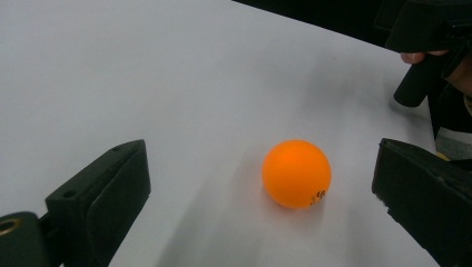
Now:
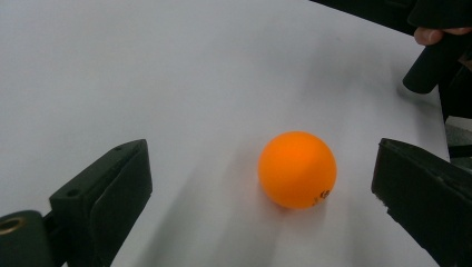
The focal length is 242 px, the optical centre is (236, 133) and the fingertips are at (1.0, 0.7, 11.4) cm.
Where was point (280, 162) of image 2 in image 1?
[281, 166]
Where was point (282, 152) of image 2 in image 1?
[282, 157]
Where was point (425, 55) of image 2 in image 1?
[412, 72]
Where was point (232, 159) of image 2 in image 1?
[238, 166]
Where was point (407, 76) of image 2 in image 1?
[397, 91]
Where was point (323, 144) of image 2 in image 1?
[320, 150]
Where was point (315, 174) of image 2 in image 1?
[312, 175]
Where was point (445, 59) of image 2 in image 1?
[430, 76]
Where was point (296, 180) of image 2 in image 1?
[295, 181]
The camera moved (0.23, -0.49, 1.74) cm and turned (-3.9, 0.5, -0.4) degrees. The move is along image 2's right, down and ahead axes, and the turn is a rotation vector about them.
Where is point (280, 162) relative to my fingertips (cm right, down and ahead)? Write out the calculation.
Same point in image 1: (281, 166)
Lens distortion: small, but the shift is too small to rely on once the turn is undone
Estimated depth ≈ 11.4 cm
Right of the camera = (x − centre x) × depth ÷ focal length = (280 − 236) × 11.4 ÷ 242 = 2.1 cm
Down from the camera = (y − centre y) × depth ÷ focal length = (162 − 133) × 11.4 ÷ 242 = 1.4 cm
From the fingertips = (right, down, depth) − fingertips = (2.1, 1.4, 11.4) − (1.0, 0.7, 11.4) = (1.1, 0.7, 0.0) cm
Between the fingers? yes
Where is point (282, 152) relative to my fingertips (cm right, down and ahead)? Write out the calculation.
Same point in image 1: (282, 157)
Lens distortion: small
Without the rotation = (282, 157) rotated by (3.9, -0.5, 0.4) degrees = (280, 141)
Disparity in y = 141 − 152 = -11 px
Pixels from centre = 141 − 133 = 8 px
Depth = (focal length × move down − pixels from centre × move ahead) ÷ disparity = (242 × (-0.49) − 8 × 1.74) ÷ (-11) = (-118.58 − 13.92) ÷ (-11) = -132.5 ÷ (-11) = 12.0 cm
Right of the camera = (x − centre x) × depth ÷ focal length = (282 − 236) × 12.0 ÷ 242 = 2.3 cm
Down from the camera = (y − centre y) × depth ÷ focal length = (152 − 133) × 12.0 ÷ 242 = 0.9 cm
From the fingertips = (right, down, depth) − fingertips = (2.3, 0.9, 12.0) − (1.0, 0.7, 11.4) = (1.3, 0.2, 0.6) cm
Between the fingers? maybe
